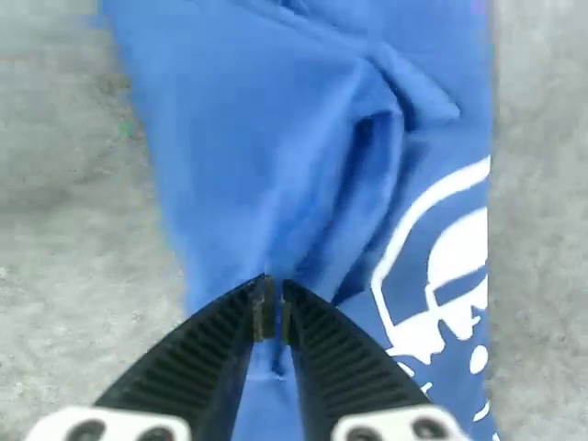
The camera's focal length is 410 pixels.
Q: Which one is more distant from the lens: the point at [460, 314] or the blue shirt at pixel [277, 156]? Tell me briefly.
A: The point at [460, 314], I'd say.
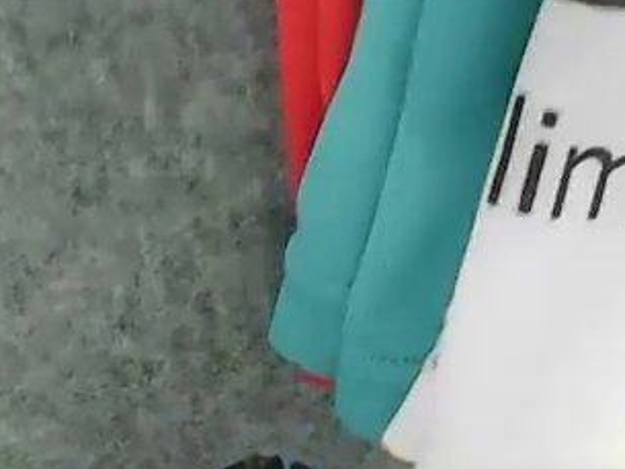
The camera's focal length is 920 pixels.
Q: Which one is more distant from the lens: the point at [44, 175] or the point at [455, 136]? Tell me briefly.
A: The point at [44, 175], I'd say.
